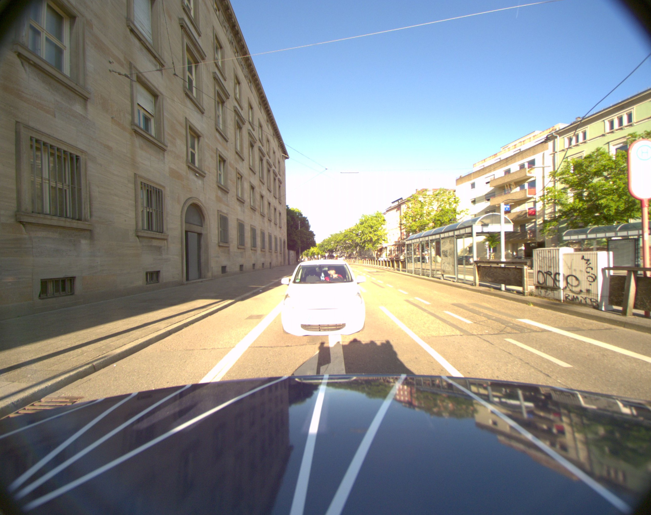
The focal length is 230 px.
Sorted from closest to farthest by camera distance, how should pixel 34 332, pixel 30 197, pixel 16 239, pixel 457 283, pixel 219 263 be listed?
pixel 34 332 → pixel 16 239 → pixel 30 197 → pixel 457 283 → pixel 219 263

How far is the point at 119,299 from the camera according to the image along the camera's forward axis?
319 inches

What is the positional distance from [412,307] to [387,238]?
59.7m

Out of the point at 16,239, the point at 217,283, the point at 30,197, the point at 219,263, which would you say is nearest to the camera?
the point at 16,239

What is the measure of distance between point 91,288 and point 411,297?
1078cm

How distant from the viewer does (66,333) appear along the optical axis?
492 cm

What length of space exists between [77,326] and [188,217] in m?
8.36

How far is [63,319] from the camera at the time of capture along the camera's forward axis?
5.91m

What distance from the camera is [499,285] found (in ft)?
26.8

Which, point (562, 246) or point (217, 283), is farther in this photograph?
point (562, 246)

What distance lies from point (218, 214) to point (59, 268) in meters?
9.79

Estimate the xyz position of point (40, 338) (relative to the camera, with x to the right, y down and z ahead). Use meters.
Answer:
(-5.74, 1.58, 4.59)

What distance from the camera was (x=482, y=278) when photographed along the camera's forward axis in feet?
29.8

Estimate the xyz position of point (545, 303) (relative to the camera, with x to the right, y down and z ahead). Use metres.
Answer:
(6.17, 1.23, 6.45)

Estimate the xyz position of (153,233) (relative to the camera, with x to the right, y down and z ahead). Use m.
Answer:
(-7.53, -1.14, 9.93)

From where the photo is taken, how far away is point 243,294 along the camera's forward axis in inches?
407

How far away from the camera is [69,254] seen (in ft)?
21.7

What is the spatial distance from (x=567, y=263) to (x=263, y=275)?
18.0m

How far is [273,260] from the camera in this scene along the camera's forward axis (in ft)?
102

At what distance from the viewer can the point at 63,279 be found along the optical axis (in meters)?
6.44

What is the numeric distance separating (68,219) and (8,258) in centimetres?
168

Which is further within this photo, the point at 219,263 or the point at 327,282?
the point at 219,263

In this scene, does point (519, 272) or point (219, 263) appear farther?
point (219, 263)
